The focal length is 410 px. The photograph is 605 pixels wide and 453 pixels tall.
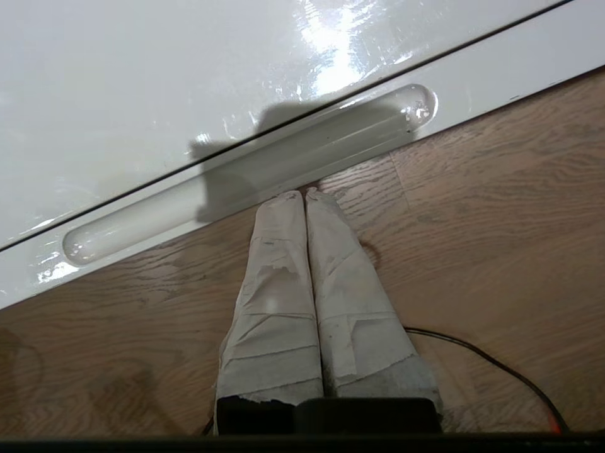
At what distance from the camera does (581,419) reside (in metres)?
0.782

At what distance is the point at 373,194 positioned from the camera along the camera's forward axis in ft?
2.351

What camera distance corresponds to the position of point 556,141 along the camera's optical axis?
27.23 inches

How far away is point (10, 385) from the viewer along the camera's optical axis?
829 millimetres

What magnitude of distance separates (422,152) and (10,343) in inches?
35.61

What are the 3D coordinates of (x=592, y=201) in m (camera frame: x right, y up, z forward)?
(0.474, 0.041, 0.708)

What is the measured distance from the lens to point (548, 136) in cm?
69.0

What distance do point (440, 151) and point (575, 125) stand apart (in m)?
0.210

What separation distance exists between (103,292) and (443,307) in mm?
645

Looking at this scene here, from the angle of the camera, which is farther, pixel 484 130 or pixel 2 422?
pixel 2 422

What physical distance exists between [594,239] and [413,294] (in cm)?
30.6

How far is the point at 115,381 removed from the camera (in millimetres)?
812

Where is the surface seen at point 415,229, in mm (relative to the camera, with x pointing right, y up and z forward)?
(194, -6, 726)

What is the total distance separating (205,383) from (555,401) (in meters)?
0.655

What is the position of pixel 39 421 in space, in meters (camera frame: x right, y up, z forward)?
(-0.576, -0.430, 0.842)

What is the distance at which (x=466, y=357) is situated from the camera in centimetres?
76.8

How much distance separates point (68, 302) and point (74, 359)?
0.127 meters

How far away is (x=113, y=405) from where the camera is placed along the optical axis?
2.701ft

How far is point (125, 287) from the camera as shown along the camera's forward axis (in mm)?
770
